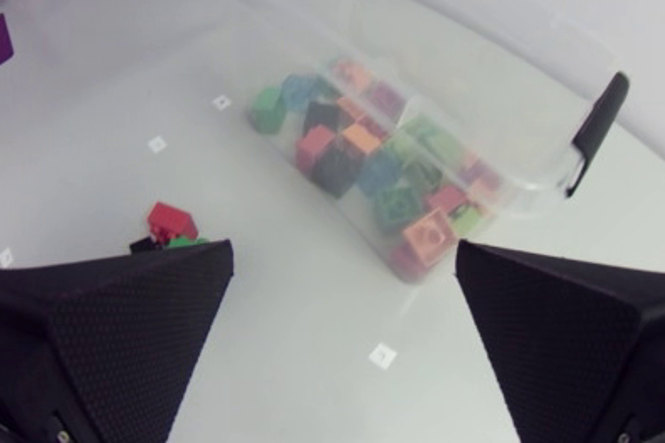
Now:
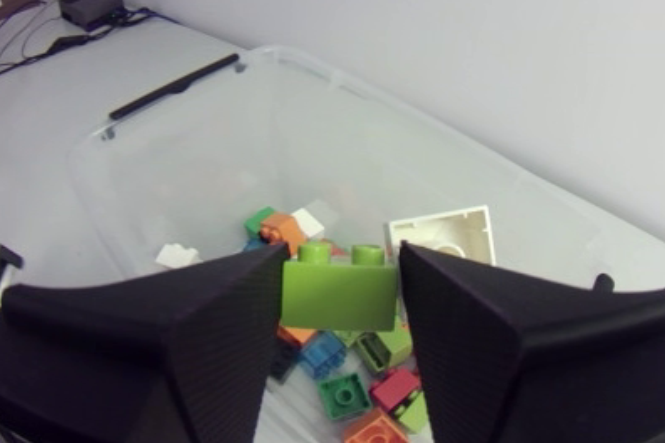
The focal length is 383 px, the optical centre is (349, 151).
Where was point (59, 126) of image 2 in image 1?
[129, 1]
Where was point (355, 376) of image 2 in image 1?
[409, 191]
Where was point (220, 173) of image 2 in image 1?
[310, 13]
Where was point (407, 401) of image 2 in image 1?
[455, 214]
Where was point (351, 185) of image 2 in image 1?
[419, 33]
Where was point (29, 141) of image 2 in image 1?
[97, 13]
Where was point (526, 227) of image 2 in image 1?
[560, 60]
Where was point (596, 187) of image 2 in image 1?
hidden
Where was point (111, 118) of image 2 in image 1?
out of view
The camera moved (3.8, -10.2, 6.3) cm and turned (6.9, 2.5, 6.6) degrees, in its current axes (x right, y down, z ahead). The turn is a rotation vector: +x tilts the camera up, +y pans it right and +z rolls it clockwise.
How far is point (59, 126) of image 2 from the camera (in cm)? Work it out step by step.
Match in image 1: (129, 1)
Lens distortion: too large to triangulate
Depth by eye: about 47.0 cm
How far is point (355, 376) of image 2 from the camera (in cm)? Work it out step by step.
Match in image 1: (409, 191)
Lens distortion: too large to triangulate
Depth by eye: about 24.8 cm
